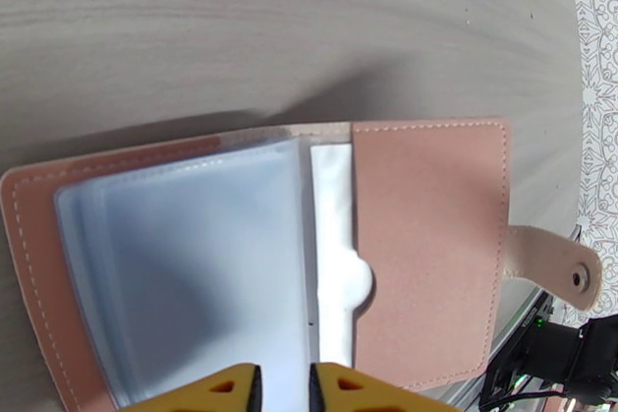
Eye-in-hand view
If this photo were rotated 180 degrees, would the blue-grey inner pockets seen at (x=190, y=258) end up left of centre? no
Which side should I shove the blue-grey inner pockets seen at (x=190, y=258) from, right or left, so it slides out of the frame across the closer side edge? right
Turning the photo upside down by spinning it 180 degrees, on which side would the card holder seen at (x=430, y=238) appear, right or left? left
